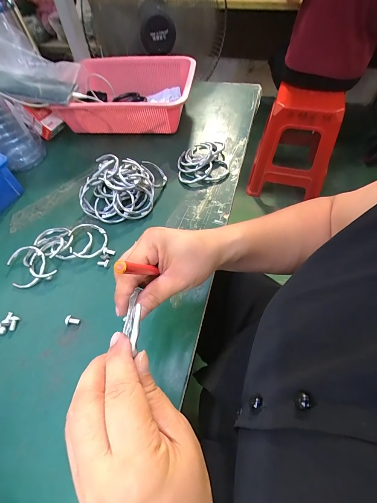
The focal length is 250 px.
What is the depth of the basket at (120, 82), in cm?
56.6
